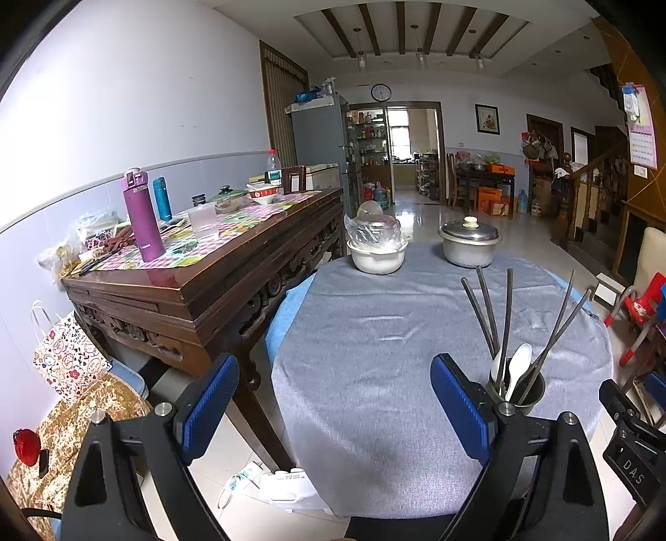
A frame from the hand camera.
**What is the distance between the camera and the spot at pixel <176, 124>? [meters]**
It's roughly 1.17 metres from the lens.

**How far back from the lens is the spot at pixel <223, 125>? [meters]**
1.63 metres or so.

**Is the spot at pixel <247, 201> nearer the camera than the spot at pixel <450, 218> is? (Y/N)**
Y

